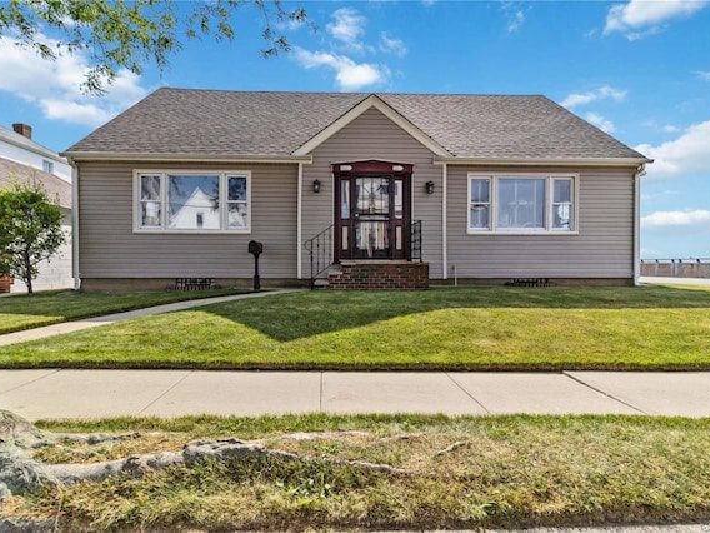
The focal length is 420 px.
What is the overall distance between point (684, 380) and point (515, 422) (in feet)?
8.97

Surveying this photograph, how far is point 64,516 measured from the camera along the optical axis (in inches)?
82.9

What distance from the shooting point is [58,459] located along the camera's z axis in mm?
2492

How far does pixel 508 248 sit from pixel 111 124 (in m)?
11.9

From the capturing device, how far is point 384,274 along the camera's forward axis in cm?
1053

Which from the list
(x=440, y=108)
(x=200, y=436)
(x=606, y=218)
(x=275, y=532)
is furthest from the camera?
(x=440, y=108)

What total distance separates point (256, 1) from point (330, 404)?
4.24 metres

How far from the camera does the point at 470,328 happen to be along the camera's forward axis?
20.9ft

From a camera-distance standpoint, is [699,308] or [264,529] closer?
[264,529]

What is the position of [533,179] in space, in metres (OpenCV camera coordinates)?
(5.04, -2.46, 12.08)

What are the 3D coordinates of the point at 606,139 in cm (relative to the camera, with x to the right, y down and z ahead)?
(754, -380, 1281)

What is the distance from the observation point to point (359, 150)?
11.5 m

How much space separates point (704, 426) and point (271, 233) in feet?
32.4

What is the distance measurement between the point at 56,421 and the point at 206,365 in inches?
70.2

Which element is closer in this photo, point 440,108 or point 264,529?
point 264,529

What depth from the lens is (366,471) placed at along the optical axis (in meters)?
2.45

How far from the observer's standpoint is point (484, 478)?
244 cm

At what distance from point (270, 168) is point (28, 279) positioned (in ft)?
23.6

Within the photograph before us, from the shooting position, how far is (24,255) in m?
11.1

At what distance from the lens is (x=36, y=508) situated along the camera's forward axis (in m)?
2.14

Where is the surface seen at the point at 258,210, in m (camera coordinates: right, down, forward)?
(-2.66, -1.53, 11.56)

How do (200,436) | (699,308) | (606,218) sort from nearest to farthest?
(200,436)
(699,308)
(606,218)

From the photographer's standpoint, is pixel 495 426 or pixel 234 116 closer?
pixel 495 426
